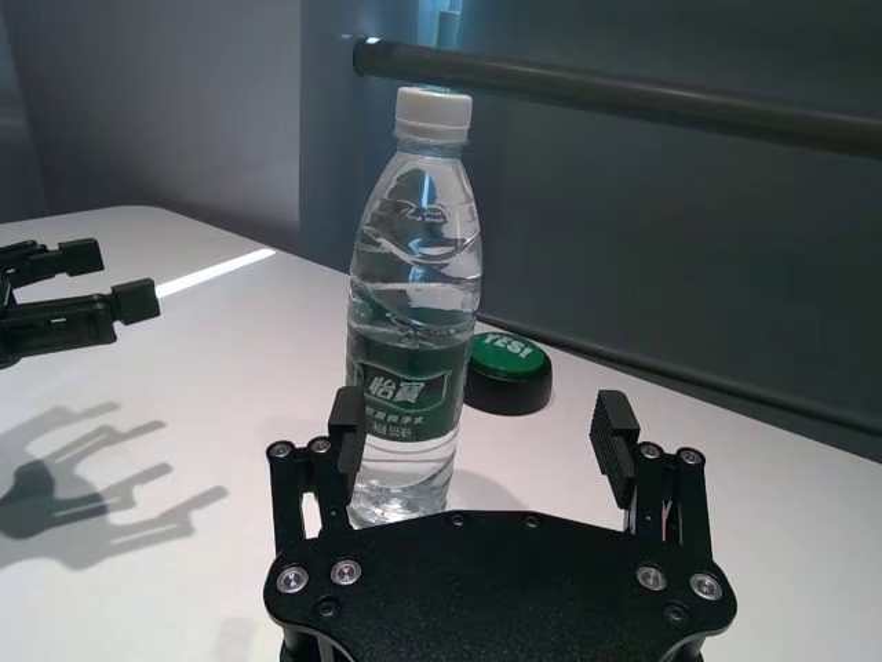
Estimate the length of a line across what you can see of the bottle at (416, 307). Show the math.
Real span ≈ 6.0 cm
Opposite edges: (347, 305), (475, 310)
Span in the image = √((475 − 347)² + (310 − 305)²) = 128 px
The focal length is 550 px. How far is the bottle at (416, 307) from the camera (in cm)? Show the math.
Depth = focal length × real span ÷ span in the image = 550 × 6.0 ÷ 128 = 25.8 cm
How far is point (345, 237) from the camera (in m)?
0.848
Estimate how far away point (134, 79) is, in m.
0.718
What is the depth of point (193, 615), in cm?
24.5
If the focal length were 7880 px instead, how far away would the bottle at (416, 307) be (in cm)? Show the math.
Depth = focal length × real span ÷ span in the image = 7880 × 6.0 ÷ 128 = 369.4 cm
